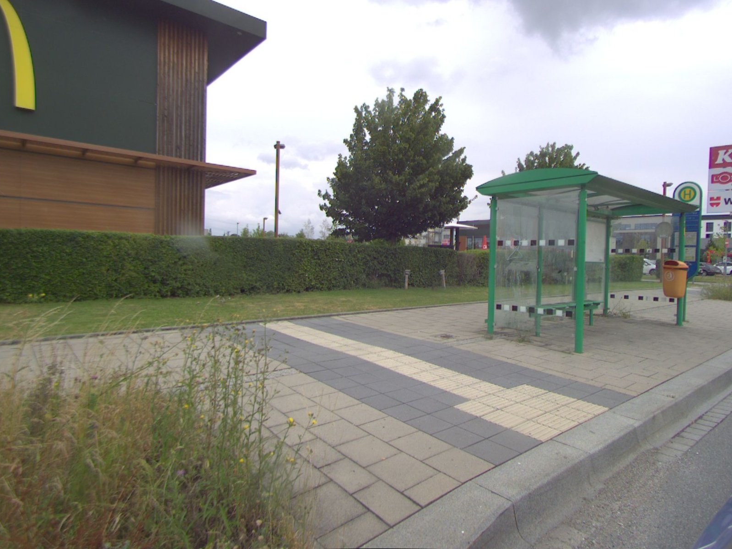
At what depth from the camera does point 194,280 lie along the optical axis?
10.7 m

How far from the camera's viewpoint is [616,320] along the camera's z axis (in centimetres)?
911

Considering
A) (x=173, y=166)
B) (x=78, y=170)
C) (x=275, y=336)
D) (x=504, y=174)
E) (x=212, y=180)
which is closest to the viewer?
(x=275, y=336)

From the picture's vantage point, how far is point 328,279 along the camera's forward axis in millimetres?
13032

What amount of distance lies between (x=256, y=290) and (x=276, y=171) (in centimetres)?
918

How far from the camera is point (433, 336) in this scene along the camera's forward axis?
6.80 metres

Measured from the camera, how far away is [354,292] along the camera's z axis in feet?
40.6

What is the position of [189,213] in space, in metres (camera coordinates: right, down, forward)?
(-6.26, -2.10, 16.42)

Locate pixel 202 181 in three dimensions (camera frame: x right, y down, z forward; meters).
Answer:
(-7.02, -3.85, 19.80)

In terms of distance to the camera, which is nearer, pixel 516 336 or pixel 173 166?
pixel 516 336

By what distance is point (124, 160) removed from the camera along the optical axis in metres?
15.2

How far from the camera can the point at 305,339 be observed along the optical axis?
6456 mm

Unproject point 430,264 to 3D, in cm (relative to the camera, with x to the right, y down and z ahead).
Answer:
(221, -34, 1545)

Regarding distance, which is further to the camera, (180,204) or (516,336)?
(180,204)

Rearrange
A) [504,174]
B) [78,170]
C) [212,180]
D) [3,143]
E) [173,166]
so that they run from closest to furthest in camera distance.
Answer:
[504,174], [3,143], [78,170], [173,166], [212,180]

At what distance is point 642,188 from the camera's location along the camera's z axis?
6.99 meters

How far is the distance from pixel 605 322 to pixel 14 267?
442 inches

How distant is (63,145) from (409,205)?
10.3 metres

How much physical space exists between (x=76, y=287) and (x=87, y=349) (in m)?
4.59

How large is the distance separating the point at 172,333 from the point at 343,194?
8.50 m

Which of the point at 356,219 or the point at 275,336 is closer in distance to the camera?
the point at 275,336

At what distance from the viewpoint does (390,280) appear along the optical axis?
49.3ft

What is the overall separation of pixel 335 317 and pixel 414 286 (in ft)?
22.2
